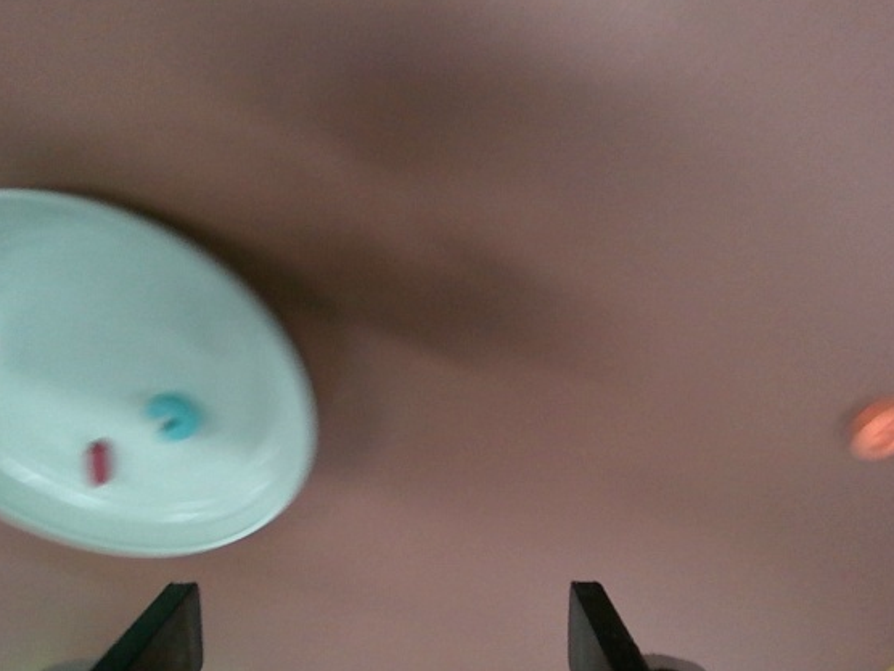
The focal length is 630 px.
Pointing the fingers straight at the green plate seen at (253, 353) calls for a shift of 6.7 centimeters to the left and 5.5 centimeters up.
The forward offset of the green plate seen at (253, 353) from the gripper's fingertips along the gripper's pointing direction is 11.7 centimeters.
